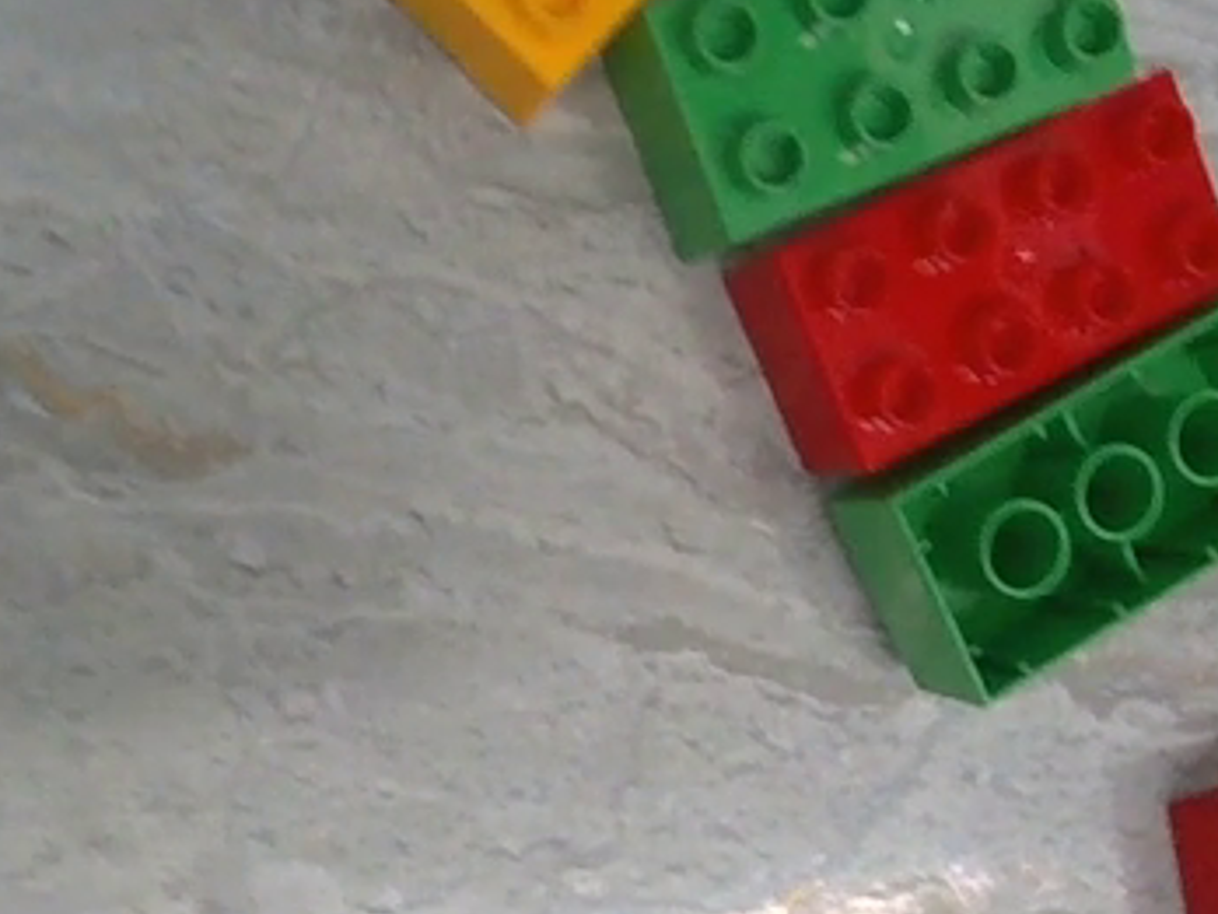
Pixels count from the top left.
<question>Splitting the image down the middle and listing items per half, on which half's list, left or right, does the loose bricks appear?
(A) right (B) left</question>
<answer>A</answer>
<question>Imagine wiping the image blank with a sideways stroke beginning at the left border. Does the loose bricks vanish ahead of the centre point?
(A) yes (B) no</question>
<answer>B</answer>
